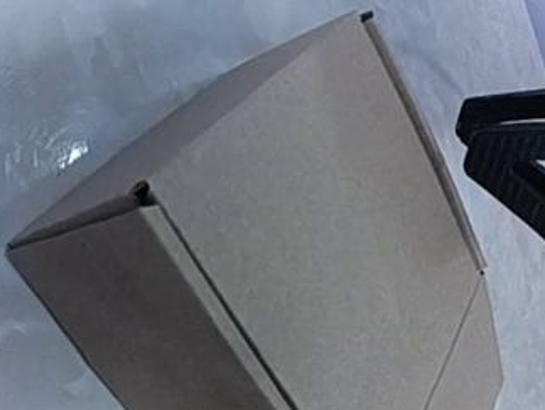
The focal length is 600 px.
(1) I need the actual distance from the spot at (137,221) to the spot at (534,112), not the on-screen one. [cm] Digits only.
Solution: 15.9
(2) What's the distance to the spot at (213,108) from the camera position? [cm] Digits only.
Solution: 13.9
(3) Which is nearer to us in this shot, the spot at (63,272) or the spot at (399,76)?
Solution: spot at (63,272)
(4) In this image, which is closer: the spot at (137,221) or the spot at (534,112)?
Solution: spot at (137,221)
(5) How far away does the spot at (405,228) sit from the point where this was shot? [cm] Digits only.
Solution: 16.9
